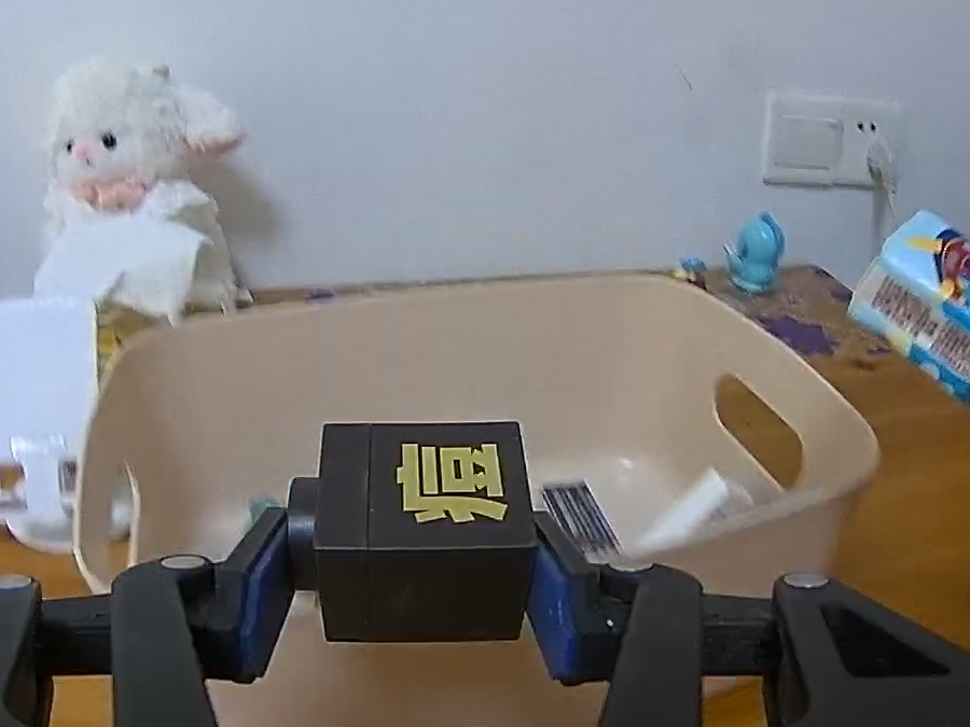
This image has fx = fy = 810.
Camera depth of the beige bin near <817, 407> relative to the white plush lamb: closer.
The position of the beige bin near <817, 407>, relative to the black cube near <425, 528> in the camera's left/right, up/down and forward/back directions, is 174 mm right, 2 mm up and 183 mm forward.
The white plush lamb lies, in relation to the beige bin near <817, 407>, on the left side of it in the image.
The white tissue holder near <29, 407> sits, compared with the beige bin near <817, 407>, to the left in the photo.
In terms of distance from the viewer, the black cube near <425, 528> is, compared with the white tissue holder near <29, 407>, closer.
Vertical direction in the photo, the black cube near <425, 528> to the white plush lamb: up.
